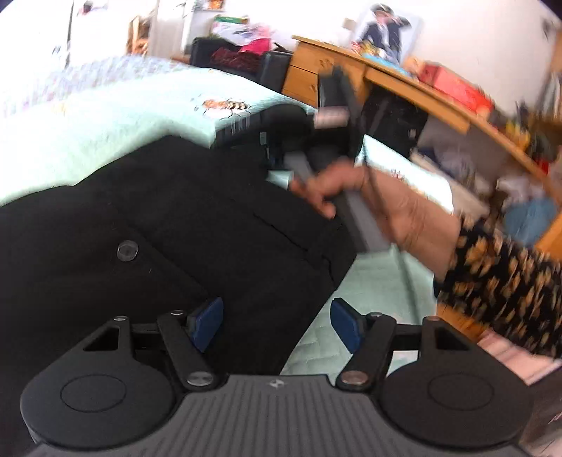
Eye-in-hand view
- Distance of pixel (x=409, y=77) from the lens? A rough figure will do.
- 85 cm
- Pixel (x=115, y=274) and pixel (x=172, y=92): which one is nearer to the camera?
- Pixel (x=115, y=274)
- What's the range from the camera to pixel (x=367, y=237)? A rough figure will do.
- 20 cm
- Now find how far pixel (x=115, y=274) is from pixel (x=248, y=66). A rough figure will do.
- 162 cm
